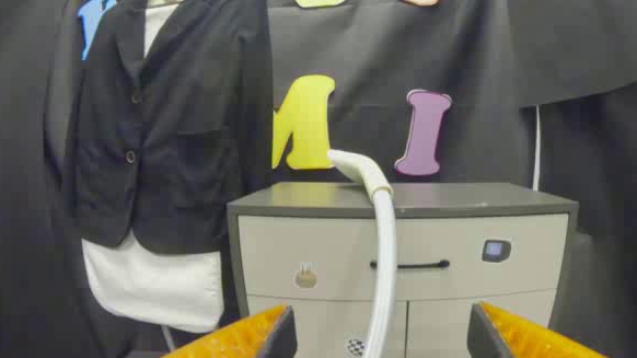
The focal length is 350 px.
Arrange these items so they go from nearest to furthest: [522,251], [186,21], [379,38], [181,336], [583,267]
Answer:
[522,251], [186,21], [181,336], [583,267], [379,38]

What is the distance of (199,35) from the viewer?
54.1 centimetres

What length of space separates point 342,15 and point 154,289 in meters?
1.04

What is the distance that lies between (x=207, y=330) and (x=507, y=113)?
1078 mm

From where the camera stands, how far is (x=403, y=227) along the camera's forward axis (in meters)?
0.47

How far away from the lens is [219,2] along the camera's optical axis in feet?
1.84

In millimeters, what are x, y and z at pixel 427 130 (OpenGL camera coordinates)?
(339, 174, -1062)

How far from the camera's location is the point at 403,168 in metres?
1.08

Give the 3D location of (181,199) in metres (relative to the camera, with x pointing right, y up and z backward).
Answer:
(-0.221, -0.038, -0.531)

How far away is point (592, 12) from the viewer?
0.54 meters

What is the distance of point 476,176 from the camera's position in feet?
3.45

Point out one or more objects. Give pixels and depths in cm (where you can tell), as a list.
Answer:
- white steamer hose (379, 287)
- grey cabinet (489, 215): 44.5 cm
- dark jacket (170, 111): 52.3 cm
- white shirt (154, 287): 55.0 cm

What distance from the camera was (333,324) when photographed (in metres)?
0.50

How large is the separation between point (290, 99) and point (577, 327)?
1178mm

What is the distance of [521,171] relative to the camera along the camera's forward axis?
101.7cm

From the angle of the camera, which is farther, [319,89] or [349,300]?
[319,89]

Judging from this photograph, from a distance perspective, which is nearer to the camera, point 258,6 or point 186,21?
point 186,21

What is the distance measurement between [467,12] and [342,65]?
0.48 meters
